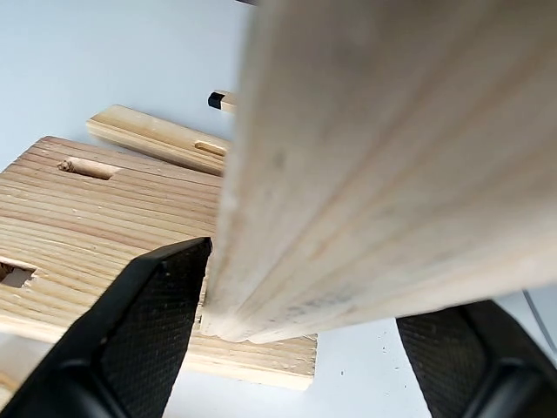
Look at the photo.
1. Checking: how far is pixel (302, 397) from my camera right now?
16.0 cm
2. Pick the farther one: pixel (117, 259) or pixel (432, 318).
pixel (117, 259)
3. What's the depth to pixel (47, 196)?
17.9 cm
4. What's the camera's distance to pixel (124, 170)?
20.7 cm
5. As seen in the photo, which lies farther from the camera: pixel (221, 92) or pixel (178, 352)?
pixel (221, 92)
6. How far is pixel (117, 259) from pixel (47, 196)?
7.3 cm
